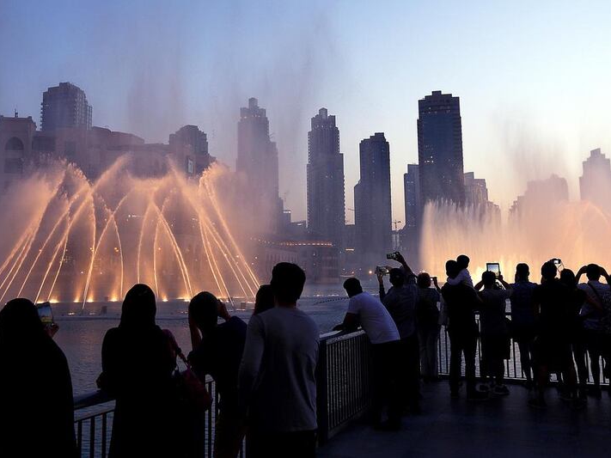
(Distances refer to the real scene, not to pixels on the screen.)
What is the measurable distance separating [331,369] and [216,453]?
2475 mm

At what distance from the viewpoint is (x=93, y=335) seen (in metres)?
30.4

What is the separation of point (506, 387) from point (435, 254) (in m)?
54.6

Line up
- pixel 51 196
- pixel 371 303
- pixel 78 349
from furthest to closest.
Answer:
pixel 51 196, pixel 78 349, pixel 371 303

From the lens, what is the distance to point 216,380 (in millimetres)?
4528

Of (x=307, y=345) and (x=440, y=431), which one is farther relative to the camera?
(x=440, y=431)

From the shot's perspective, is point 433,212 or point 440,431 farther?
point 433,212

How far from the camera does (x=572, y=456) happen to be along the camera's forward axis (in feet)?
19.8

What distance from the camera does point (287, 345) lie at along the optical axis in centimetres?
372

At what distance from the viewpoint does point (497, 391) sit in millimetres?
9270

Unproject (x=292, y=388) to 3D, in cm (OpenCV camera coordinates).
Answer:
(-9, 110, 371)

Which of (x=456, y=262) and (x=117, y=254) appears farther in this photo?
(x=117, y=254)

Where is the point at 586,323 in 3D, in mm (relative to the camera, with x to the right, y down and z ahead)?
(4864, 1636, 9231)

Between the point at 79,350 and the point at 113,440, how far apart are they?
22635 mm

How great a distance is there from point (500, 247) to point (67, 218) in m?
59.9

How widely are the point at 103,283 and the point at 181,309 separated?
27.1m

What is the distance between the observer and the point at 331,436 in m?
6.85

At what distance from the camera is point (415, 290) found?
9.04m

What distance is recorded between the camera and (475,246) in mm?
60585

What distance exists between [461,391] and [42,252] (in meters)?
77.0

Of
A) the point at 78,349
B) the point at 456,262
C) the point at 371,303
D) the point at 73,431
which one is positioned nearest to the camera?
the point at 73,431

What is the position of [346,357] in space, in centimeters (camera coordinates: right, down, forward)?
(56, 175, 729)

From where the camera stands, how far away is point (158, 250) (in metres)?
79.7
